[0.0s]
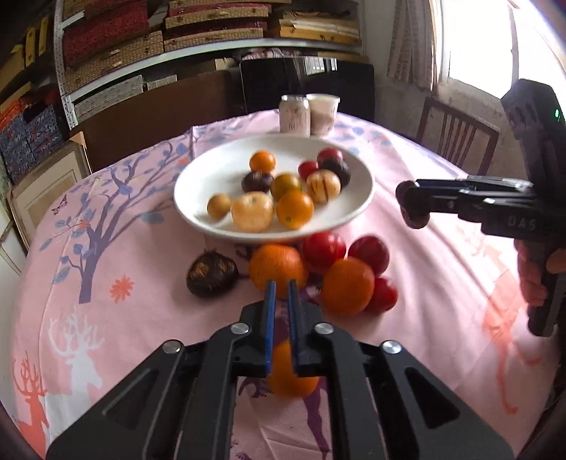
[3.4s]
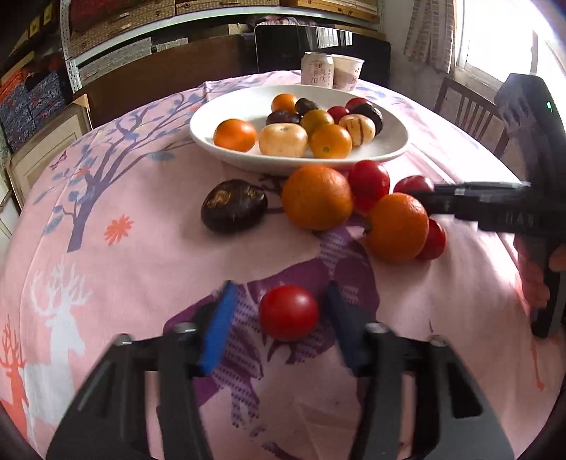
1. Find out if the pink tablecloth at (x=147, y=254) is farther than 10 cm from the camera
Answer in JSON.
{"value": true}
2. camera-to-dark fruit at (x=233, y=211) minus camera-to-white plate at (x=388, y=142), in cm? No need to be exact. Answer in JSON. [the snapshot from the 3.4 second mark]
{"value_cm": -7}
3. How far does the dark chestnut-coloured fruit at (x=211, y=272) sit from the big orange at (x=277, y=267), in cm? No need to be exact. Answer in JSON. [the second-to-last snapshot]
{"value_cm": 6}
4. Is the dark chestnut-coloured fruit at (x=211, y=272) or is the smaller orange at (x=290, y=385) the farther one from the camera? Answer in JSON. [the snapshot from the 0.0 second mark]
{"value": "dark chestnut-coloured fruit"}
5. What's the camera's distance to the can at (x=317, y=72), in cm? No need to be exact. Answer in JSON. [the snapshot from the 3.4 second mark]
{"value_cm": 32}
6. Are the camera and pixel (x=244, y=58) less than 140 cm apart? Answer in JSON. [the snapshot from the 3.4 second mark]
{"value": true}
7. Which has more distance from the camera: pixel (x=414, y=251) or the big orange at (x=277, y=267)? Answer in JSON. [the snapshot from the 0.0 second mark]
{"value": "pixel (x=414, y=251)"}
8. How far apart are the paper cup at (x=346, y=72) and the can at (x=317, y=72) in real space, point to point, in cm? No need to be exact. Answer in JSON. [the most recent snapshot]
{"value_cm": 7}
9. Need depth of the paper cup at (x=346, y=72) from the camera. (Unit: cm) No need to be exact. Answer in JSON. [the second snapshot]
{"value_cm": 33}
